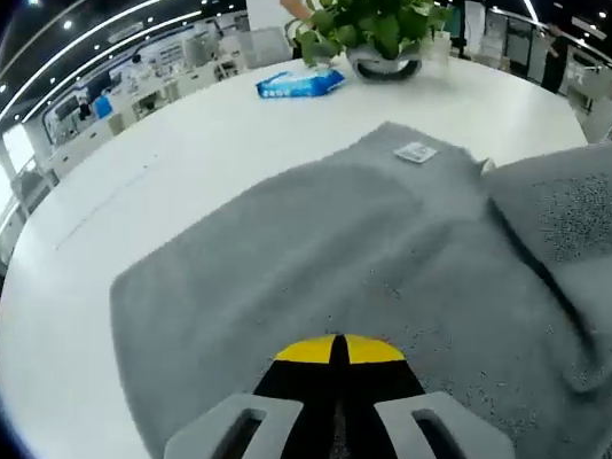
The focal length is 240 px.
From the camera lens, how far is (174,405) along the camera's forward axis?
10.0 centimetres

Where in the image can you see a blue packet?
(299,82)

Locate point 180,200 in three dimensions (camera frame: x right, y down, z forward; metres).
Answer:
(-0.140, -0.033, 0.244)

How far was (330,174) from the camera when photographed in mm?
210

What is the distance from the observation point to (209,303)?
14.5 centimetres

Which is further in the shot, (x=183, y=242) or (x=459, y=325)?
(x=183, y=242)

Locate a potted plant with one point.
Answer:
(376, 18)

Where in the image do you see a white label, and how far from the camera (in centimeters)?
[416, 152], 21.8 centimeters

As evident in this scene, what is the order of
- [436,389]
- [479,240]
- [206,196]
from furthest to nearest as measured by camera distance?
[206,196] → [479,240] → [436,389]

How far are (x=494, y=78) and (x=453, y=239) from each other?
1.04m

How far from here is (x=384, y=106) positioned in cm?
34.9

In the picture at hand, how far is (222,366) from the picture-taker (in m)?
0.12

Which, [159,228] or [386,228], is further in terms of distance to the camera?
[159,228]

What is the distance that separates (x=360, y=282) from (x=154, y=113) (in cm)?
96.1

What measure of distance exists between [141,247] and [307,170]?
0.598 ft

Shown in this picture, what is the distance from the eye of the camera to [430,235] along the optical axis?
5.60 inches

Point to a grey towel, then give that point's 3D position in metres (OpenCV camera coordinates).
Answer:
(336,242), at (0.020, 0.008, 0.156)

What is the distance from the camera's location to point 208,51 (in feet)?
7.79

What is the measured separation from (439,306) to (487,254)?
0.05m

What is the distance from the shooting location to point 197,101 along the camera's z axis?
0.61 metres

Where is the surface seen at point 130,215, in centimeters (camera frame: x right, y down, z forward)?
(-22.4, -1.9, 24.8)

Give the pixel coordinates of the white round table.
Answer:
[95,173]
